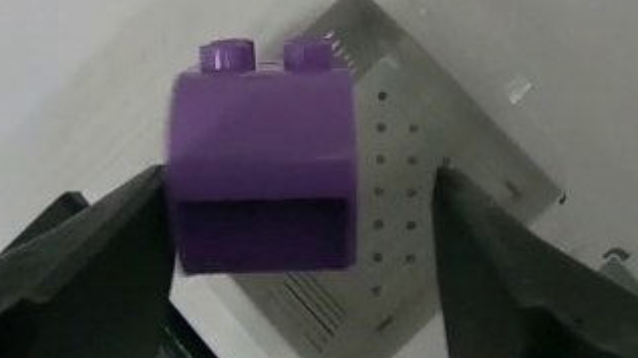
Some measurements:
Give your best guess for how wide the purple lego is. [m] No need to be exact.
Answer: 0.03 m
